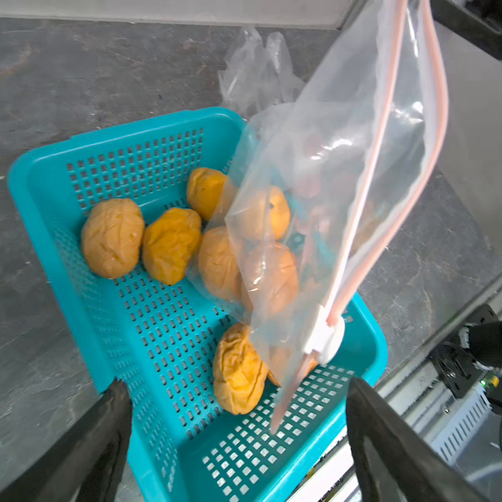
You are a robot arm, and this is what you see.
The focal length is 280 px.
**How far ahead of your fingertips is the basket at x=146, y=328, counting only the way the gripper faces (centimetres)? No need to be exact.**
19cm

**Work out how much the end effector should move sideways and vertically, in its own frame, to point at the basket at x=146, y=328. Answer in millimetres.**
left 109mm, down 149mm

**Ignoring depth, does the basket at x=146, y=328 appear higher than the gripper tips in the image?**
yes

